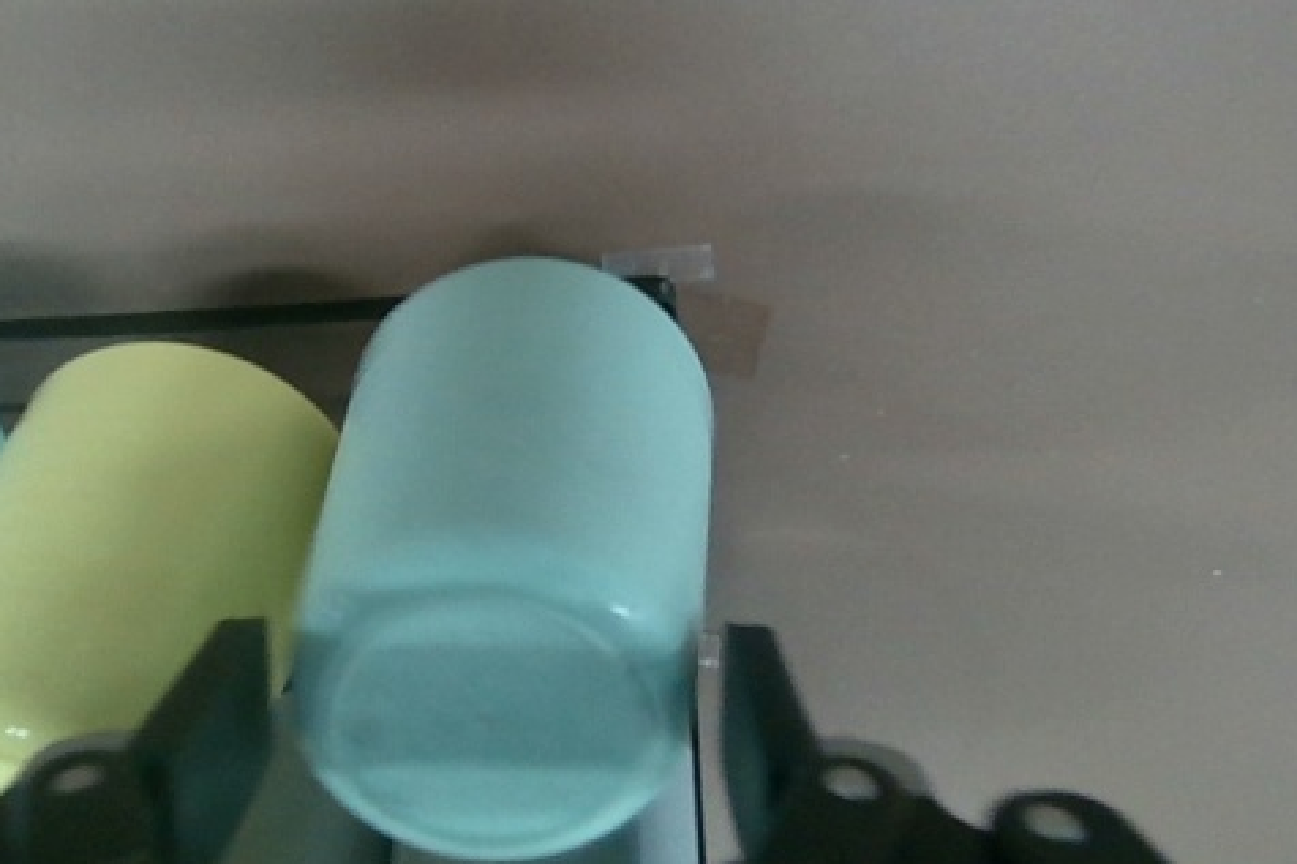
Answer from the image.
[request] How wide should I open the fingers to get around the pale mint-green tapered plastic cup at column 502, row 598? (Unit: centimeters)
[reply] 5.6 cm
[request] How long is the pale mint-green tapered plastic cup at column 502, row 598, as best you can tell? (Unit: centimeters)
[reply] 10.3 cm
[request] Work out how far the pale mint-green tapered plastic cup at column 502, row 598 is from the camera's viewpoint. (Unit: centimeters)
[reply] 13.3 cm
